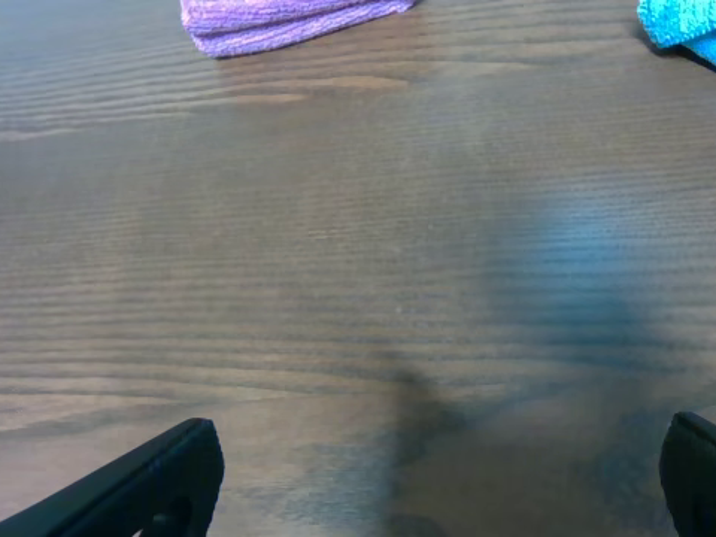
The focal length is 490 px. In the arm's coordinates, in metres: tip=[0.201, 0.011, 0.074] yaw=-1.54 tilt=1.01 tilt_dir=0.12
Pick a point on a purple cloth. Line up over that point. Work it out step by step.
Purple cloth: at (234, 27)
Where the gripper would land: (462, 492)
Gap right in the image ≈ -0.134 m
Gap up in the image ≈ 0.262 m
Image right, in the arm's axes = (cos(yaw), sin(yaw)) = (cos(-1.54), sin(-1.54)) = (0.031, -1.000)
Image up, in the arm's axes = (-sin(yaw), cos(yaw)) = (1.000, 0.031)
Move = gap right × image right + gap up × image up = -0.134 × (0.031, -1.000) + 0.262 × (1.000, 0.031) = (0.258, 0.142) m
Target = tip + move = (0.201, 0.011) + (0.258, 0.142) = (0.459, 0.153) m
Length of the move = √(0.258² + 0.142²) = 0.294 m
Lined up to begin with (within 0.02 m)? 0.294 ≥ 0.02, so no
